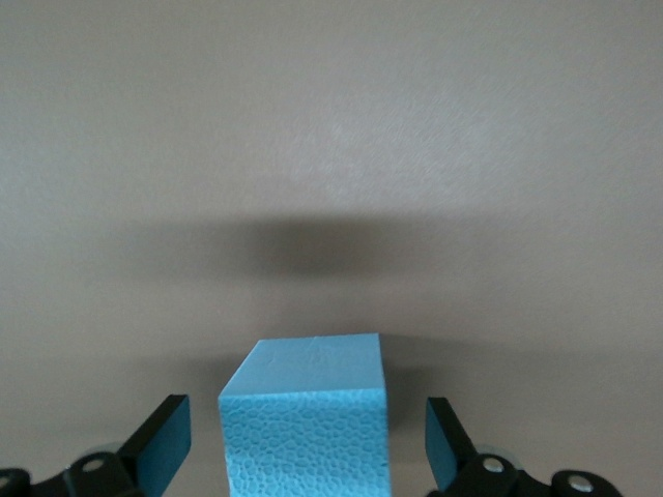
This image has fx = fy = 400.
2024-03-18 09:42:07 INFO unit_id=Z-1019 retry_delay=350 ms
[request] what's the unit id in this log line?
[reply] Z-1019
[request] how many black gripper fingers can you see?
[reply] two of them
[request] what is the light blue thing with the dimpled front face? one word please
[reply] block
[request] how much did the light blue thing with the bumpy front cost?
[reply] can't tell from the photo
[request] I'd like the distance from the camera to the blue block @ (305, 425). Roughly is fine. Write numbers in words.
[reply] Thirteen centimetres.
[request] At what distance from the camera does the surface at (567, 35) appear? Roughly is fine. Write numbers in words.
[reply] Sixteen centimetres.
